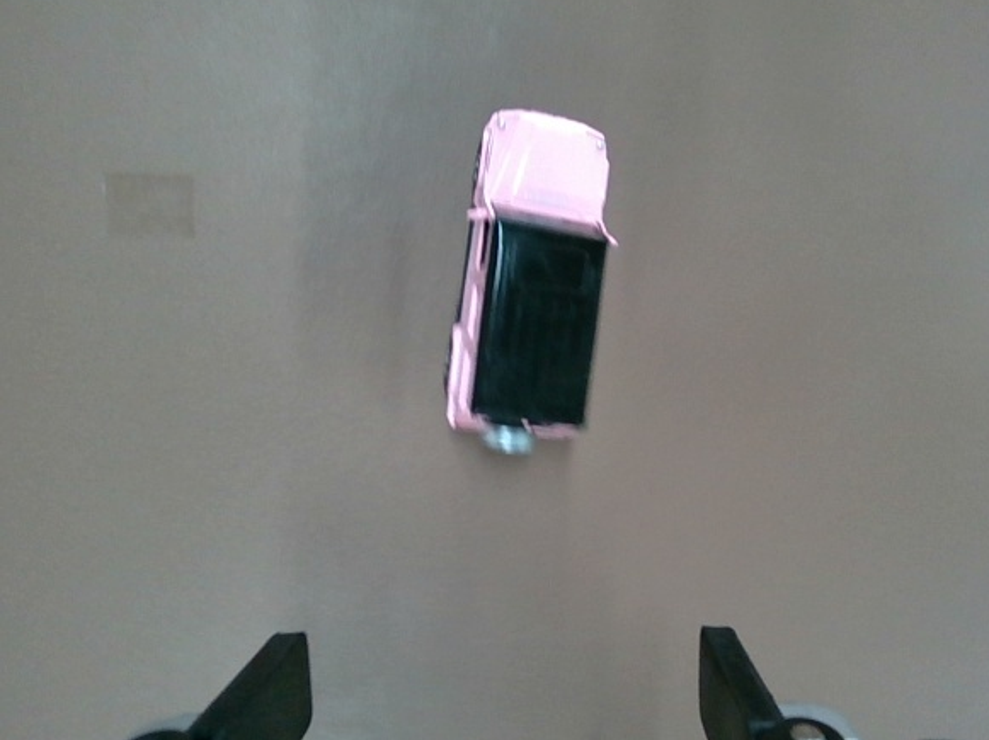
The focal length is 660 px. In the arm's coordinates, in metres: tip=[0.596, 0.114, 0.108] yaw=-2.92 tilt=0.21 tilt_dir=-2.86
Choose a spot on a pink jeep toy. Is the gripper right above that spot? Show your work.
Pink jeep toy: pixel (520, 359)
Where the gripper would land: (469, 528)
Error right in the picture ≈ 0.018 m
Error up in the picture ≈ 0.069 m
Picture right, in the arm's axes = (cos(yaw), sin(yaw)) = (cos(-2.92), sin(-2.92)) = (-0.976, -0.220)
Picture up, in the arm's axes = (-sin(yaw), cos(yaw)) = (0.220, -0.976)
Move = error right × picture right + error up × picture up = 0.018 × (-0.976, -0.220) + 0.069 × (0.220, -0.976) = (-0.002, -0.071) m
Goal = tip + move = (0.596, 0.114) + (-0.002, -0.071) = (0.594, 0.043) m
Length of the move = √((-0.002)² + (-0.071)²) = 0.071 m
Lined up (within 0.02 m)? 0.071 ≥ 0.02, so no
